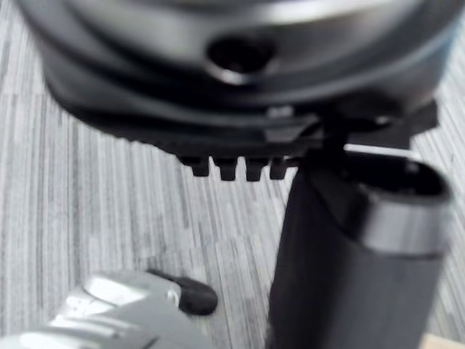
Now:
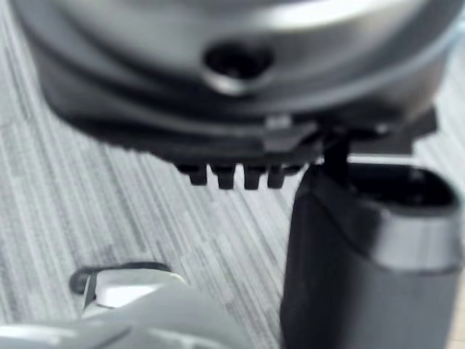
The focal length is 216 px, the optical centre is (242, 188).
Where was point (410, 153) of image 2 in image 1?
on the gripper
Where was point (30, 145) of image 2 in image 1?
hidden
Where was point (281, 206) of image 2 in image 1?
hidden
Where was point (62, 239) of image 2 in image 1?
[125, 199]
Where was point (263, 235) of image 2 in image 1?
hidden
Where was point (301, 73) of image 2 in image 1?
moved
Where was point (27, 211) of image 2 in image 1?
[102, 167]
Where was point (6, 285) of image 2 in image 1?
[72, 225]
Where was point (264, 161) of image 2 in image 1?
on the gripper
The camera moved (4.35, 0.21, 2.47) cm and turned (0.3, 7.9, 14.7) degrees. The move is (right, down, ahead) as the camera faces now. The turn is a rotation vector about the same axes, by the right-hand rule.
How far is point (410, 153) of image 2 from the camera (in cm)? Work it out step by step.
Same point in image 1: it moves with the camera, so can't triangulate
Depth by eye ≈ 4.4 cm
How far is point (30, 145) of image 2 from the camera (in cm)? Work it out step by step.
Same point in image 1: hidden, so can't triangulate
Depth by eye ≈ 50.2 cm
